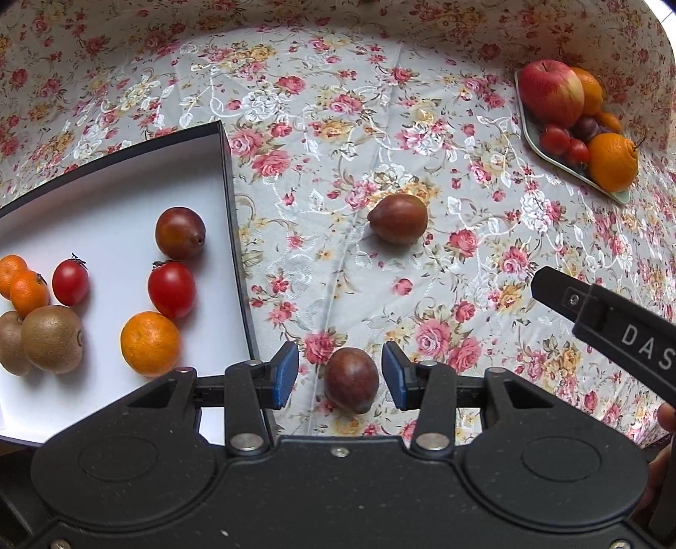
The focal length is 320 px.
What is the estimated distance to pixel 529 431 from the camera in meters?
0.057

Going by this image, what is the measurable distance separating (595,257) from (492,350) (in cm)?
16.5

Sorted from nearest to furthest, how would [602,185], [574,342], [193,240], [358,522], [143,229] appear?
[358,522]
[193,240]
[143,229]
[574,342]
[602,185]

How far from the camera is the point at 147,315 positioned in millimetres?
169

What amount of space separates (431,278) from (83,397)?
0.289 meters

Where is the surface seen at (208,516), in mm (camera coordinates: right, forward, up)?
(-22, 38, -41)

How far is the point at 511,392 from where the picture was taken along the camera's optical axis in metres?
0.082

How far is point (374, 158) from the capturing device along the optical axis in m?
0.235

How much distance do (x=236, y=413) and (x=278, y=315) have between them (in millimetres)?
136

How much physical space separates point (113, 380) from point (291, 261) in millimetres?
165

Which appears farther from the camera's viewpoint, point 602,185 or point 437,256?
point 602,185

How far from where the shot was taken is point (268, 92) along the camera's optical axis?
0.239 m

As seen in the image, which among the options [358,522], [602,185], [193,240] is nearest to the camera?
[358,522]

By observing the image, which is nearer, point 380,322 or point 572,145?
point 380,322

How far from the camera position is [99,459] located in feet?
0.140

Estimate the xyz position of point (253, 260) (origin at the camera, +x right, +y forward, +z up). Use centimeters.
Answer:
(-6.0, 21.0, 1.0)

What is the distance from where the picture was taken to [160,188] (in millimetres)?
209

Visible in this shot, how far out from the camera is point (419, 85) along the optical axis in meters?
0.258

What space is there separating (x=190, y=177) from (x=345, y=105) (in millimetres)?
141

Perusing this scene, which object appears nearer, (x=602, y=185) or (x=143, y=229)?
(x=143, y=229)

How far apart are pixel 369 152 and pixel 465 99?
127 millimetres

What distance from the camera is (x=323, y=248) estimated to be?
0.217 metres

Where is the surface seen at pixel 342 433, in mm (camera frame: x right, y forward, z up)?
(1, 195, -108)
